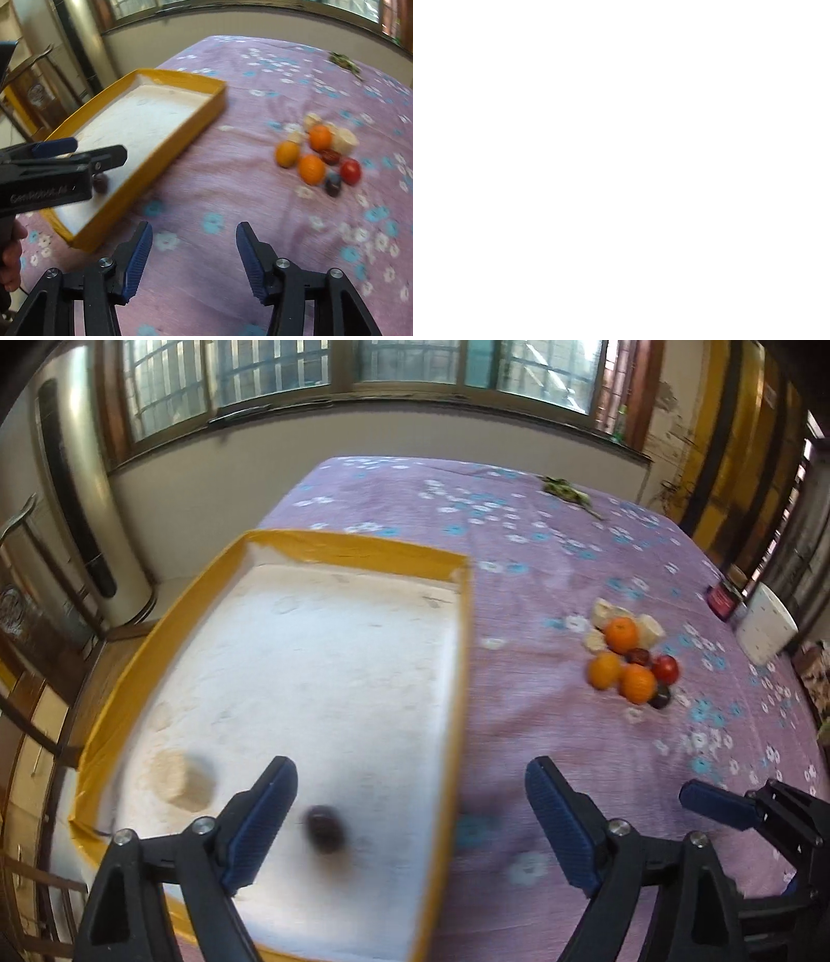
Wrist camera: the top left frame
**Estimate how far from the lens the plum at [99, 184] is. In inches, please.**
around 8.5 inches

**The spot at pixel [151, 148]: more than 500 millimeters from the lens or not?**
nope

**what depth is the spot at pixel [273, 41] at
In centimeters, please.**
around 53.9 centimeters

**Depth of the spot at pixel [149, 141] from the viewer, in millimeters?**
around 275 millimeters

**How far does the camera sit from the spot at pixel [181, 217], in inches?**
around 7.7 inches

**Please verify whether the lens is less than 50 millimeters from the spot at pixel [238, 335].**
nope

